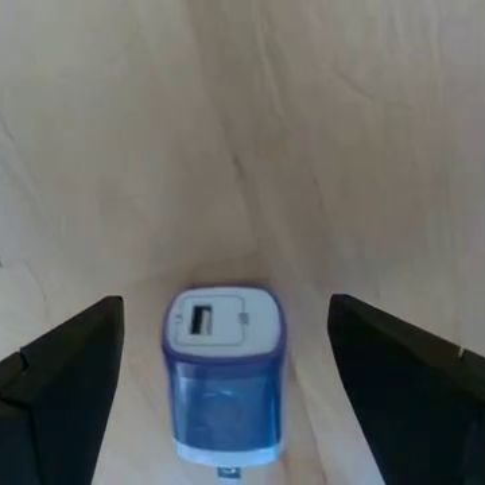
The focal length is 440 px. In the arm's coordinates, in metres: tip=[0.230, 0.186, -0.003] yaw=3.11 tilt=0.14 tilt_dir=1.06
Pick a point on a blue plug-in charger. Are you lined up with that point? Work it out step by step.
Blue plug-in charger: at (224, 329)
Going straight down, the gripper lands at: (233, 314)
Gap right in the picture ~ -0.002 m
Gap up in the picture ~ 0.001 m
Picture right, in the arm's axes = (cos(yaw), sin(yaw)) = (cos(3.11), sin(3.11)) = (-1.000, 0.032)
Picture up, in the arm's axes = (-sin(yaw), cos(yaw)) = (-0.032, -1.000)
Move = gap right * picture right + gap up * picture up = -0.002 * (-1.000, 0.032) + 0.001 * (-0.032, -1.000) = (0.002, -0.001) m
New position = tip + move = (0.230, 0.186) + (0.002, -0.001) = (0.232, 0.185) m
Distance to move = sqrt(0.002**2 + (-0.001)**2) = 0.002 m
Lined up (within 0.02 m)? 0.002 < 0.02, so yes
